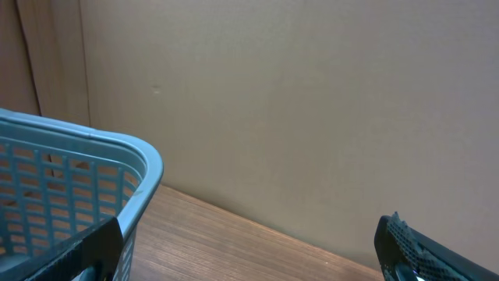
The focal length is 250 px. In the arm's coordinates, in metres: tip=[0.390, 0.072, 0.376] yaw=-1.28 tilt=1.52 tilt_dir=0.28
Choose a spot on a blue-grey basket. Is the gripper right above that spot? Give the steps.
Blue-grey basket: at (82, 172)
Going straight down, the gripper lands: below the picture
Gap right in the picture ≈ -0.188 m
Gap up in the picture ≈ 0.198 m
Picture right, in the arm's axes = (cos(yaw), sin(yaw)) = (cos(-1.28), sin(-1.28)) = (0.287, -0.958)
Picture up, in the arm's axes = (-sin(yaw), cos(yaw)) = (0.958, 0.287)
Move = gap right × picture right + gap up × picture up = -0.188 × (0.287, -0.958) + 0.198 × (0.958, 0.287) = (0.136, 0.237) m
Target = tip + move = (0.390, 0.072) + (0.136, 0.237) = (0.526, 0.309) m
Distance to move = √(0.136² + 0.237²) = 0.273 m
Lined up (within 0.02 m)? 0.273 ≥ 0.02, so no
